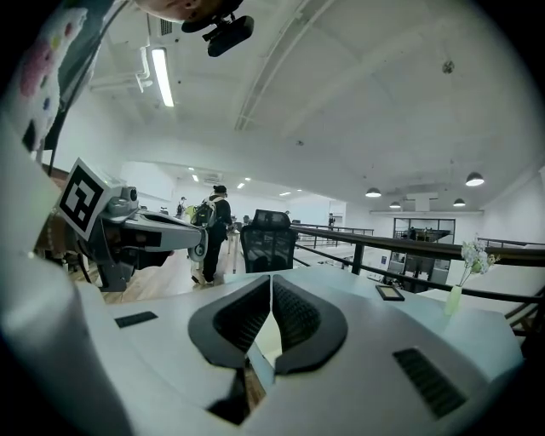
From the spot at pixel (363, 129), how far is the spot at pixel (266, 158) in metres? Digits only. 2.55
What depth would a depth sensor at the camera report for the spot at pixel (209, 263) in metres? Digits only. 1.73
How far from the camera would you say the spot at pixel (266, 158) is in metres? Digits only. 3.32
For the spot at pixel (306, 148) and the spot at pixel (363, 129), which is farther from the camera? spot at pixel (306, 148)
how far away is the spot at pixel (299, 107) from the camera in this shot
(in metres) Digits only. 2.30
